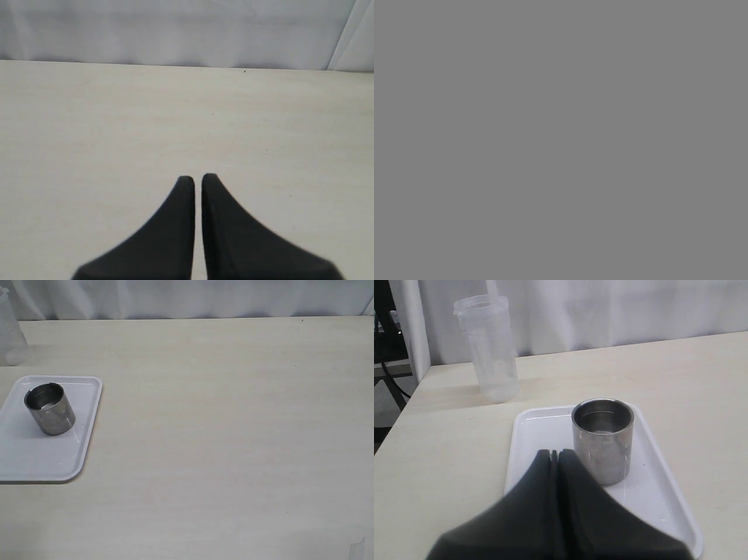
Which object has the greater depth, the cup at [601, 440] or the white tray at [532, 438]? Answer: The white tray
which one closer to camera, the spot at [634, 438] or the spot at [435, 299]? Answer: The spot at [634, 438]
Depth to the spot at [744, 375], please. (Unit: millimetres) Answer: ~525 mm
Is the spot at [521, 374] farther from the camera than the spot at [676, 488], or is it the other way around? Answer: The spot at [521, 374]
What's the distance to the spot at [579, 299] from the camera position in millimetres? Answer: ~624 mm
